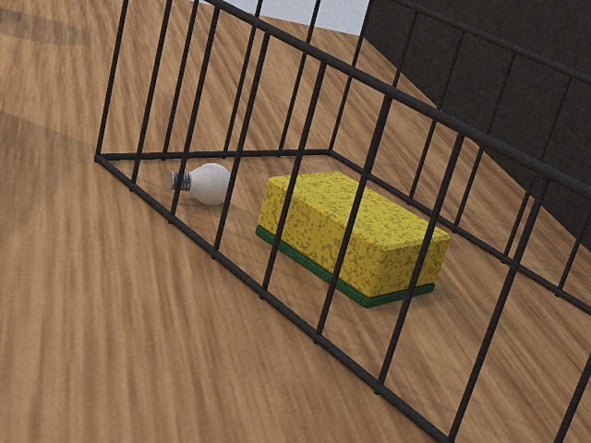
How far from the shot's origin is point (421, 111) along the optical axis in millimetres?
427

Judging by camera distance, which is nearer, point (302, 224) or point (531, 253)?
point (302, 224)

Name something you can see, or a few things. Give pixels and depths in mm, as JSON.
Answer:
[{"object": "bulb", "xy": [203, 183], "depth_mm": 607}]

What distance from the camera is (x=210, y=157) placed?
700 millimetres

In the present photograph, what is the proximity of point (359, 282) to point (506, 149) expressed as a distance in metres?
0.167

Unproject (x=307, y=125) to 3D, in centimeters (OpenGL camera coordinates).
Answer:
(0.6, 4.7, -48.5)

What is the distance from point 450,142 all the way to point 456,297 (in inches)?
13.51

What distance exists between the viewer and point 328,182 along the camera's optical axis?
0.601 m

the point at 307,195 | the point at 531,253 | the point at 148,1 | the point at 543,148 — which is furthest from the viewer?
the point at 148,1

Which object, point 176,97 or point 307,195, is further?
point 176,97

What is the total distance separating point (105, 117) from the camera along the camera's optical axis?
63.1cm

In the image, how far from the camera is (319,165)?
0.749 meters

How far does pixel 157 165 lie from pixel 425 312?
8.54 inches

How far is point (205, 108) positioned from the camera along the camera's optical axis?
2.668 ft

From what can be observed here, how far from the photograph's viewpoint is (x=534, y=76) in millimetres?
837

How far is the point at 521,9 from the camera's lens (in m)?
0.876

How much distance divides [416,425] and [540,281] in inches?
8.70

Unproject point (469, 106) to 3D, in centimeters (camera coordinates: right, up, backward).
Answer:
(16.7, 11.0, -94.8)
